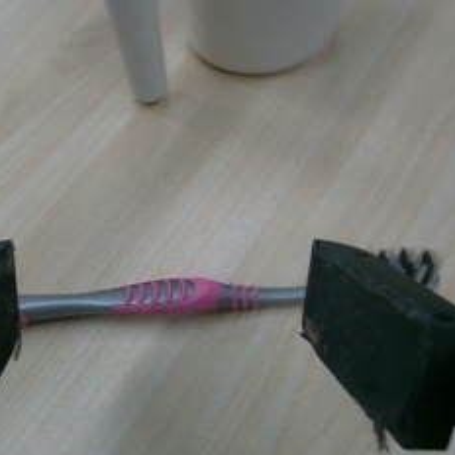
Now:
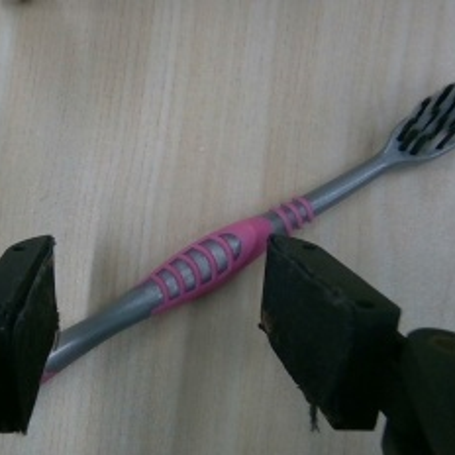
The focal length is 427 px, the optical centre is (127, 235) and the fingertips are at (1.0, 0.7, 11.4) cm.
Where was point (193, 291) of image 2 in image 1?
[148, 307]
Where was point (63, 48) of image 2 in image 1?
[154, 138]
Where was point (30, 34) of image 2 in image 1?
[139, 122]
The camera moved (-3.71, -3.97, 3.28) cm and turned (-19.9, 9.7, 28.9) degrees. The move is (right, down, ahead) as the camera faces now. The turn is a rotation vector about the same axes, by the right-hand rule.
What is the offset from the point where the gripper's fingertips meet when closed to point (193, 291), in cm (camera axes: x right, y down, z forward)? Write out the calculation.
In image 1: (148, 307)
Lens distortion: small
With the camera's turn undone = (148, 307) rotated by (19.9, -9.7, -28.9) degrees = (73, 162)
Parallax in y = 162 - 291 = -129 px
Pixels from centre = 162 - 235 = -73 px
Depth = (focal length · move down - pixels from centre · move ahead) / parallax = (427 · (-3.97) - (-73) · 3.28) / (-129) = (-1695.19 - (-239.44)) / (-129) = -1455.75 / (-129) = 11.3 cm
Right of the camera = (x - centre x) · depth / focal length = (193 - 127) · 11.3 / 427 = 1.7 cm
Down from the camera = (y - centre y) · depth / focal length = (291 - 235) · 11.3 / 427 = 1.5 cm
Offset = (right, down, depth) - fingertips = (1.7, 1.5, 11.3) - (1.0, 0.7, 11.4) = (0.7, 0.8, -0.1) cm
Would the fingertips close on that exact spot? yes
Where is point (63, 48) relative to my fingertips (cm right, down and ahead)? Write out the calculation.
In image 1: (154, 138)
Lens distortion: small
With the camera's turn undone = (154, 138) rotated by (19.9, -9.7, -28.9) degrees = (-18, -17)
Parallax in x = -18 - 63 = -81 px
Pixels from centre = -18 - 127 = -145 px
Depth = (focal length · move right - pixels from centre · move ahead) / parallax = (427 · (-3.71) - (-145) · 3.28) / (-81) = (-1584.17 - (-475.6)) / (-81) = -1108.57 / (-81) = 13.7 cm
Right of the camera = (x - centre x) · depth / focal length = (63 - 127) · 13.7 / 427 = -2.1 cm
Down from the camera = (y - centre y) · depth / focal length = (48 - 235) · 13.7 / 427 = -6.0 cm
Offset = (right, down, depth) - fingertips = (-2.1, -6.0, 13.7) - (1.0, 0.7, 11.4) = (-3.1, -6.7, 2.3) cm
Would the fingertips close on that exact spot? no
